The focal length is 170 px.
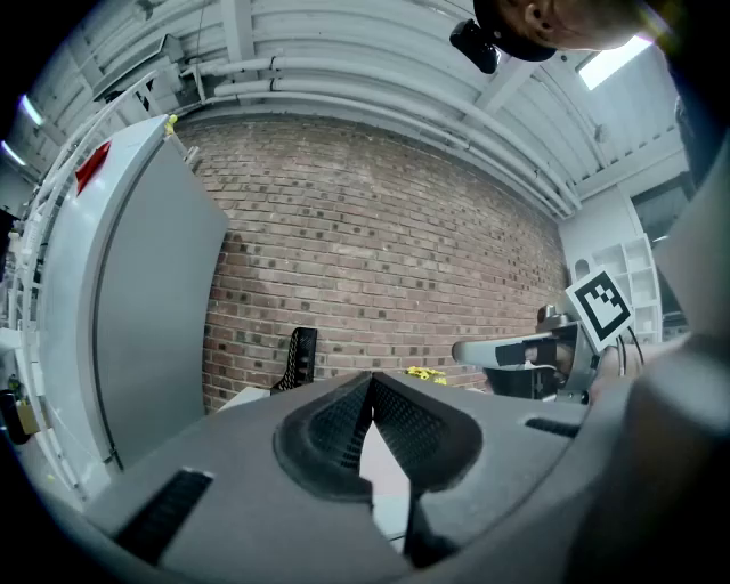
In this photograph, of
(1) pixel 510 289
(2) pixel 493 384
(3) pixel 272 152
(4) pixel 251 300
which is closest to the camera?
(2) pixel 493 384

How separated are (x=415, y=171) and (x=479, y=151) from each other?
2.405 feet

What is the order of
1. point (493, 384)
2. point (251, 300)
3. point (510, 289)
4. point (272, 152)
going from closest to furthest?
point (493, 384), point (251, 300), point (272, 152), point (510, 289)

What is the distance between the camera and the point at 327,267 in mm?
797

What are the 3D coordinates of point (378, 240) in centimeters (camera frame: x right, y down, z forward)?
(5.4, -25.7, 87.8)

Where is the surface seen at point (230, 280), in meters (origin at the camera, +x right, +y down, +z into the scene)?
(-0.636, -0.043, 0.678)

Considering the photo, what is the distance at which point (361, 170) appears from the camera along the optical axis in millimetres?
925

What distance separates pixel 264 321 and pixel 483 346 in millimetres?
800

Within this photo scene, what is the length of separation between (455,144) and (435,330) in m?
1.609

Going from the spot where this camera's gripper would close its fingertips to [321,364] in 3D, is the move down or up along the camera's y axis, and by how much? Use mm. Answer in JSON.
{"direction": "down", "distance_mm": 285}

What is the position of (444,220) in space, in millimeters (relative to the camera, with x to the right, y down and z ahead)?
(490, -441, 1011)

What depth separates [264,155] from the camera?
79.6 cm

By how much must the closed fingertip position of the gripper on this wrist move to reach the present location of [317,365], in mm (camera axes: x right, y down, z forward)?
(-233, 290, 610)

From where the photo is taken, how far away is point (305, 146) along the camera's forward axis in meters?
0.867

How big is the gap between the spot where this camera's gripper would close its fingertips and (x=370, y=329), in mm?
705

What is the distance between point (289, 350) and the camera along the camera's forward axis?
23.82 inches

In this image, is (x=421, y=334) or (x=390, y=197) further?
(x=390, y=197)

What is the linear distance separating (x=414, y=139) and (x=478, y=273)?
1153 millimetres

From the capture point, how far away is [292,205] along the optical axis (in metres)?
0.797

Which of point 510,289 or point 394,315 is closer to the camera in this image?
point 394,315

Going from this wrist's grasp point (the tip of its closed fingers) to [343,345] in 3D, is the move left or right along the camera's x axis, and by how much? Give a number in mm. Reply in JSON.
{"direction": "left", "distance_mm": 117}

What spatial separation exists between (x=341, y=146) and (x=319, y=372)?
1.321m

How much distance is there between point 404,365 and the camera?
81.3 centimetres

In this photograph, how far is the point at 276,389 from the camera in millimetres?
458

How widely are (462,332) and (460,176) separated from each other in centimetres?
120.3

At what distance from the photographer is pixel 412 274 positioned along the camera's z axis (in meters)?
0.895

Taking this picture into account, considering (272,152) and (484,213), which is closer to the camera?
(272,152)
